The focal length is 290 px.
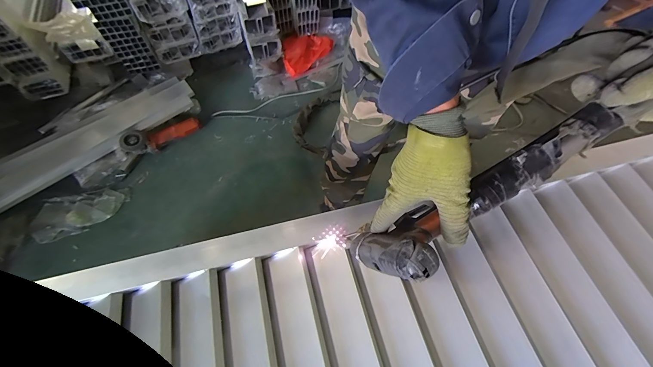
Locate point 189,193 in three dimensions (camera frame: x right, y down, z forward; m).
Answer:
(-0.506, 0.037, 1.084)

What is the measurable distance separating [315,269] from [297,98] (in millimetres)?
962

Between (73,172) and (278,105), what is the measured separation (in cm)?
81.1

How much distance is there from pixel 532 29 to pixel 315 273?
1.534ft

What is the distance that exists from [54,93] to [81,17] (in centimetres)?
36.8

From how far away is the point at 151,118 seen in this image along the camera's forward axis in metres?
1.124

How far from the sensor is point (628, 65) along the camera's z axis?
0.314 metres

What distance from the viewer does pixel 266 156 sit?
1182 millimetres

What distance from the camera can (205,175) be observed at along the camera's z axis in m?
1.131

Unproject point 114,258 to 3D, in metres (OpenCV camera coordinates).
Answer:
(-0.667, 0.236, 0.928)

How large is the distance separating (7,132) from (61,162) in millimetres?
434

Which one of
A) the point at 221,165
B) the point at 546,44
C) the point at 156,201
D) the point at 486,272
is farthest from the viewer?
the point at 221,165

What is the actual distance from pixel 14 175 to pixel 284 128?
38.65 inches

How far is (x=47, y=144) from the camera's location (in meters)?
1.105

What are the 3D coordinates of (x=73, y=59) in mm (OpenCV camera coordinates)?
(-978, -480, 1140)

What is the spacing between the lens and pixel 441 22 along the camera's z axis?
0.281 metres

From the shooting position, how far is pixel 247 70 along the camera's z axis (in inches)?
55.34

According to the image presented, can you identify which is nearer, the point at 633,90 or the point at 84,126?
the point at 633,90

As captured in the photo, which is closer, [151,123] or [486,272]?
[486,272]

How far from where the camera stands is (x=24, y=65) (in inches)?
43.90

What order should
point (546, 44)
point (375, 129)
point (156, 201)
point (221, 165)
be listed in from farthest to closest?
1. point (221, 165)
2. point (156, 201)
3. point (375, 129)
4. point (546, 44)

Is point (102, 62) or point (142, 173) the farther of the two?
point (102, 62)

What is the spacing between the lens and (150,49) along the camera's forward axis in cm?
119.6
